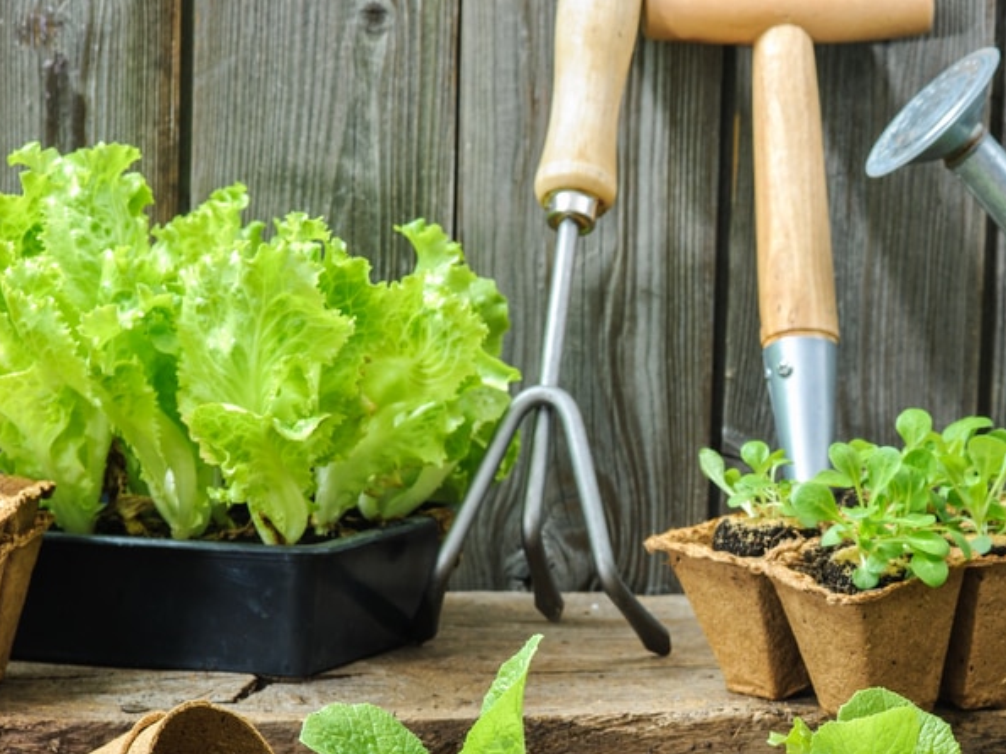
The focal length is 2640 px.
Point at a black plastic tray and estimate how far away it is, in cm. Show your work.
Location: (230, 602)
Opposite edges: (24, 609), (442, 594)
Span in pixels = √((442 − 24)² + (609 − 594)²) = 418 px
True span ≈ 16.3 cm
Distance from the camera = focal length × true span / span in pixels = 2640 × 16.3 / 418 = 102.9 cm
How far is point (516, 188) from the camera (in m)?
1.230
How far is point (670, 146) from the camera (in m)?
1.234
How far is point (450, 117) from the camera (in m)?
1.218
